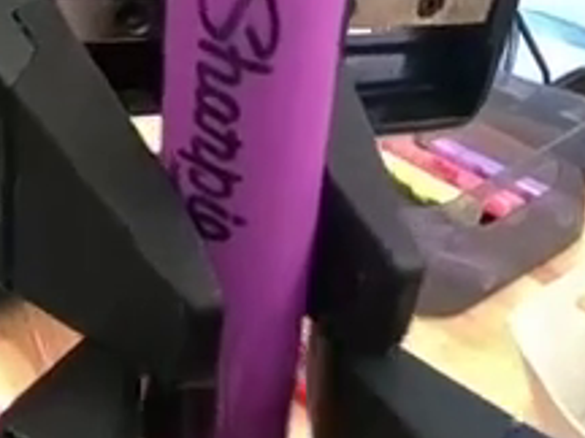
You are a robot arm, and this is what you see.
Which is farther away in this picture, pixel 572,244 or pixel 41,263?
Pixel 572,244
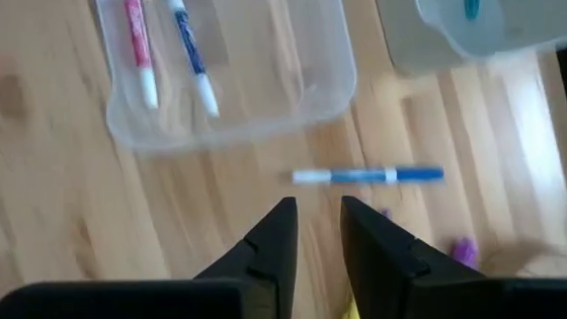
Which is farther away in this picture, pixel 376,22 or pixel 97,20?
Pixel 376,22
